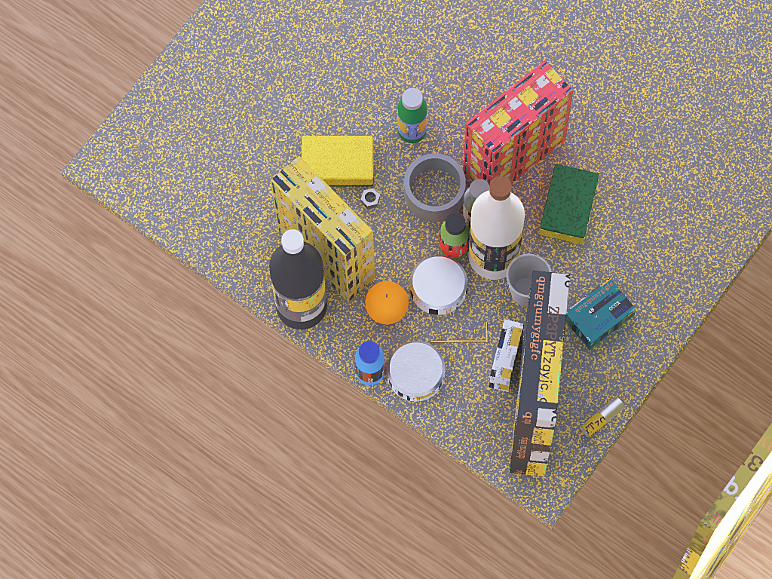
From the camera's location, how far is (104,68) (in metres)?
4.739

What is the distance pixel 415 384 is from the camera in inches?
146.68

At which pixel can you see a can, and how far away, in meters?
(415, 371), 3.732 meters

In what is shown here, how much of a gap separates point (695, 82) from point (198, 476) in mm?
1188

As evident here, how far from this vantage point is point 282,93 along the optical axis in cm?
390.4

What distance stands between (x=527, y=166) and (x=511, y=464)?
1.530ft

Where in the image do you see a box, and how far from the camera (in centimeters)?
[506,355], 370.0 centimeters

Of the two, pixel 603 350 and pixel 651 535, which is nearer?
pixel 603 350

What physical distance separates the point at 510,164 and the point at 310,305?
364mm

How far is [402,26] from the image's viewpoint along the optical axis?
3.935m

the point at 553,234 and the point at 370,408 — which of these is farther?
the point at 370,408

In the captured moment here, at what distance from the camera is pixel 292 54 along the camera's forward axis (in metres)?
3.923

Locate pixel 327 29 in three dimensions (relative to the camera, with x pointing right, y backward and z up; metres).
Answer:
(-0.090, -3.935, 0.400)

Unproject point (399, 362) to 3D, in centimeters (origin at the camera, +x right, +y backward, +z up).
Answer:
(1.9, -373.6, -10.6)

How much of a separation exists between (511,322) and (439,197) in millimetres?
250

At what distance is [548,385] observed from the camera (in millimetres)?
3434

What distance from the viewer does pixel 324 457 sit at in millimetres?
4509

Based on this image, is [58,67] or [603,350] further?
[58,67]

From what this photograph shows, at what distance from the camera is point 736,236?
3.827 meters
